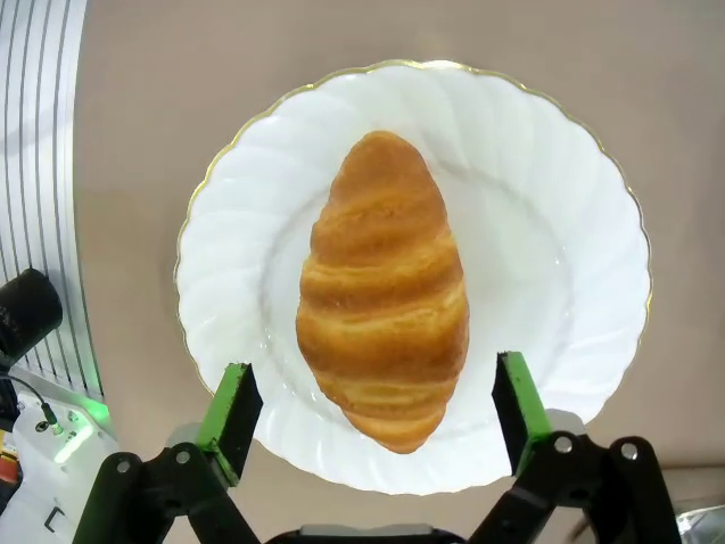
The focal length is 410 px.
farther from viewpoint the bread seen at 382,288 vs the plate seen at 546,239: The plate
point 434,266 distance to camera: 13.8 centimeters
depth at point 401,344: 13.7 centimeters
